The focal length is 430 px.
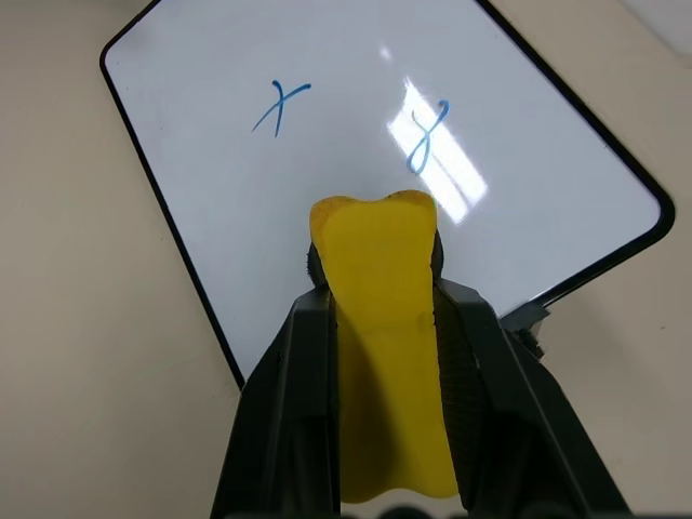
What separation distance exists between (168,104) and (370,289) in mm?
223

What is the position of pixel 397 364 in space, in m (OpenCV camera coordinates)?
(0.012, 0.022, 0.088)

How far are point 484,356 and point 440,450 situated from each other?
0.03 m

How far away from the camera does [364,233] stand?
9.7 cm

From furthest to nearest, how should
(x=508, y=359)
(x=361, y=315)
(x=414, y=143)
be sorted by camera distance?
(x=414, y=143), (x=361, y=315), (x=508, y=359)

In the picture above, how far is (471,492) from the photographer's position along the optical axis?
7.1cm

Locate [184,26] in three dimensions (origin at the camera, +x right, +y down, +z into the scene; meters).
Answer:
(-0.096, -0.144, 0.260)

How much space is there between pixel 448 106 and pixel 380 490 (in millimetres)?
167

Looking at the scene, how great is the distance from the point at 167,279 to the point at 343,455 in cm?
18.3

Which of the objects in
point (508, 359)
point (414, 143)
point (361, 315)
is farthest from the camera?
point (414, 143)

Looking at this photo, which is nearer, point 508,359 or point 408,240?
point 508,359

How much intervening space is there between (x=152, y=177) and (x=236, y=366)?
124 millimetres

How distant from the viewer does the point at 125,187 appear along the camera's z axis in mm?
256

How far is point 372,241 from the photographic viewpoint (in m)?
0.10

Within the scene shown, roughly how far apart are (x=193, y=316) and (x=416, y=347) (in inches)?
6.84

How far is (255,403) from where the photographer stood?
65mm

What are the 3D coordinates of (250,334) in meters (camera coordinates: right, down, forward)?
(-0.047, 0.039, 0.224)

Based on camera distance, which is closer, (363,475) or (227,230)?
(363,475)

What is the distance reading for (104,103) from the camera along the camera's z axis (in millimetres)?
276

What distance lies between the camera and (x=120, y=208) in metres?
0.25

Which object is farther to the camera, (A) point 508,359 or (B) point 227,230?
(B) point 227,230

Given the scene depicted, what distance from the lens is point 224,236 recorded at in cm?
23.5

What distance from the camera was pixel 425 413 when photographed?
0.09m
